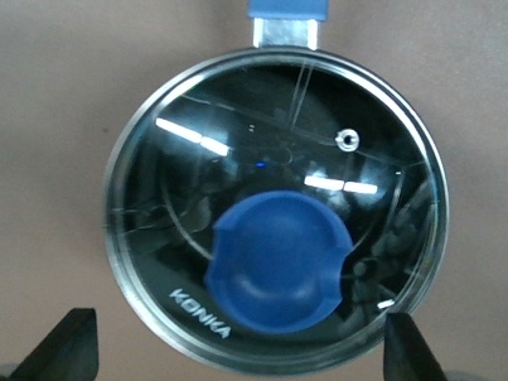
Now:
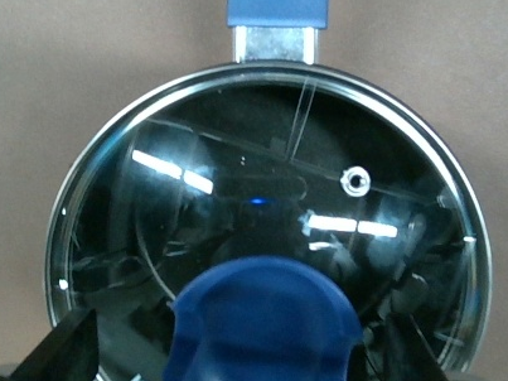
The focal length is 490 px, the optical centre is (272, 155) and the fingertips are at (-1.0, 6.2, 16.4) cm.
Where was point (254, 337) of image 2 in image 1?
[272, 251]
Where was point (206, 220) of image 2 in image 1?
[220, 175]
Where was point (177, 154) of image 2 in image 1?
[197, 122]
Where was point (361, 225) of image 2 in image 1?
[347, 183]
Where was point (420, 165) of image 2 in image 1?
[397, 130]
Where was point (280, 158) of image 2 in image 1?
[282, 126]
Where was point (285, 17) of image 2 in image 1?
[294, 11]
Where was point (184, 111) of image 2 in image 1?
[207, 87]
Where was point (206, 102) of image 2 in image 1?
[225, 79]
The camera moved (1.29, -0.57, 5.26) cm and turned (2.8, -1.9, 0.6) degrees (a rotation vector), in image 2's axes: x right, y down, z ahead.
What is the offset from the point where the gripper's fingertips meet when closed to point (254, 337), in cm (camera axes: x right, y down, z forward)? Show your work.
Same point in image 1: (272, 251)
Lens distortion: small
With the camera's turn undone = (272, 251) rotated by (-2.8, 1.9, -0.6) degrees = (289, 276)
Shift in y = 276 - 337 = -61 px
Pixels from centre = 276 - 155 = 121 px
Depth = (focal length · move down - pixels from centre · move ahead) / shift = (490 · (-0.57) - 121 · 5.26) / (-61) = (-279.3 - 636.46) / (-61) = -915.76 / (-61) = 15.0 cm
Right of the camera = (x - centre x) · depth / focal length = (254 - 272) · 15.0 / 490 = -0.6 cm
Down from the camera = (y - centre y) · depth / focal length = (337 - 155) · 15.0 / 490 = 5.6 cm
Offset = (right, down, depth) - fingertips = (-0.6, 5.6, 15.0) - (-1.0, 6.2, 16.4) = (0.4, -0.6, -1.4) cm
Between the fingers? yes
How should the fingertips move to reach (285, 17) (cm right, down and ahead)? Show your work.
Same point in image 1: (294, 11)
Lens distortion: small
With the camera's turn undone = (294, 11) rotated by (-2.8, 1.9, -0.6) degrees = (309, 36)
Shift in x = 309 - 285 = 24 px
Pixels from centre = 309 - 272 = 37 px
Depth = (focal length · move right - pixels from centre · move ahead) / shift = (490 · 1.29 - 37 · 5.26) / 24 = (632.1 - 194.62) / 24 = 437.48 / 24 = 18.2 cm
Right of the camera = (x - centre x) · depth / focal length = (285 - 272) · 18.2 / 490 = 0.5 cm
Down from the camera = (y - centre y) · depth / focal length = (17 - 155) · 18.2 / 490 = -5.1 cm
Offset = (right, down, depth) - fingertips = (0.5, -5.1, 18.2) - (-1.0, 6.2, 16.4) = (1.5, -11.3, 1.8) cm
Between the fingers? no
